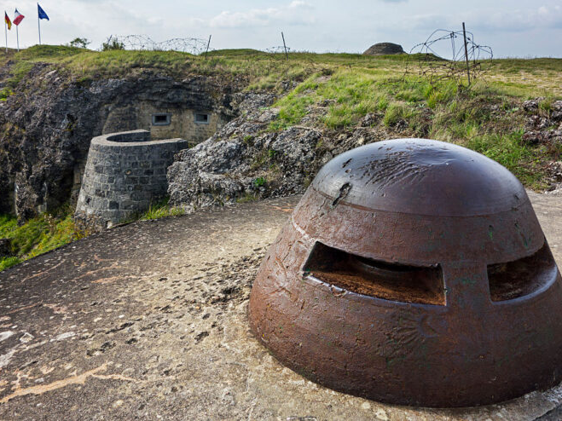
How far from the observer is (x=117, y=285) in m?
3.69

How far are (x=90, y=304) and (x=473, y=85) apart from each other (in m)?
8.50

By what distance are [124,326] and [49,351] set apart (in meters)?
0.45

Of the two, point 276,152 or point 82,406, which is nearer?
point 82,406

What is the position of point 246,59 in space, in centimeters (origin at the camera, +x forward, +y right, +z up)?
(1799, -142, 617)

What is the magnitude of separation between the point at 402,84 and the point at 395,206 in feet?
27.6

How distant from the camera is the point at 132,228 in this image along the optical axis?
5.18 metres

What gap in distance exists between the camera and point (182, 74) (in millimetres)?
16198

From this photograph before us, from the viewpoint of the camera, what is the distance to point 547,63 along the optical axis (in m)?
14.7

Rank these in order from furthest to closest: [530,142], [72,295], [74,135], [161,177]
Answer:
1. [74,135]
2. [161,177]
3. [530,142]
4. [72,295]

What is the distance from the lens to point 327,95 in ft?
33.9

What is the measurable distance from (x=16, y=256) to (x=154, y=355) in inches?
460

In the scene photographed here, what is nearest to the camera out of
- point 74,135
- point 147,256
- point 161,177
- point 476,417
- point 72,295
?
point 476,417

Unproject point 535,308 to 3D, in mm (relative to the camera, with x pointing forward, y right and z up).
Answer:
(2201, 1287, -494)

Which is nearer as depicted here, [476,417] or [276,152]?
[476,417]

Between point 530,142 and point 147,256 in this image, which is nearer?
point 147,256

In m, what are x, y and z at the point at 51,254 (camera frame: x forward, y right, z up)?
(4.55, -2.34, -0.45)

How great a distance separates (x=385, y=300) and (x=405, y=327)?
15cm

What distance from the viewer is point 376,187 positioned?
2.31m

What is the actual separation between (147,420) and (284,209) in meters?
3.84

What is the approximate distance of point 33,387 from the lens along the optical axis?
2.47 m

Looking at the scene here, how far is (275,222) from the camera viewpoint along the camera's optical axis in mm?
5206

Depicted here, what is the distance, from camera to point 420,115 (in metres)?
8.21
